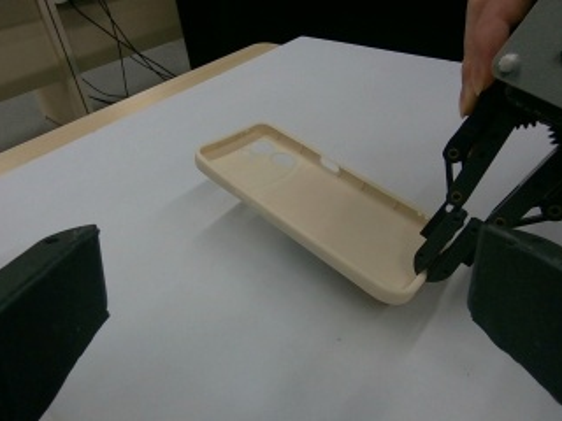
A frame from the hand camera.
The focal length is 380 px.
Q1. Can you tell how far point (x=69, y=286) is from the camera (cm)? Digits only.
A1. 7.4

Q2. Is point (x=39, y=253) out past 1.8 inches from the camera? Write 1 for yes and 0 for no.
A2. 1

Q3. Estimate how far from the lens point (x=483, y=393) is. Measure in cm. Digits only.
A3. 19.3

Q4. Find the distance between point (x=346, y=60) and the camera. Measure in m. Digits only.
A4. 0.559

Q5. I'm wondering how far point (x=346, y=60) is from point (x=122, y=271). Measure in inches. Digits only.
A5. 17.6

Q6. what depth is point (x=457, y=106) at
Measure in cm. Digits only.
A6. 43.5

